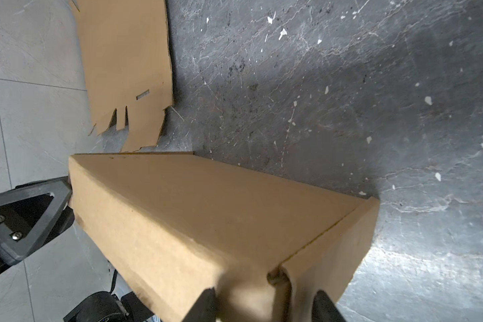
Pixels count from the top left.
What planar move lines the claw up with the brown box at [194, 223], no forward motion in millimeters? Left by 35 millimeters, up by 11 millimeters.
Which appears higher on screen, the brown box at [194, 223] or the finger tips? The brown box at [194, 223].
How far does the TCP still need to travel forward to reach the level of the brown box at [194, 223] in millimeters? 34 millimeters.
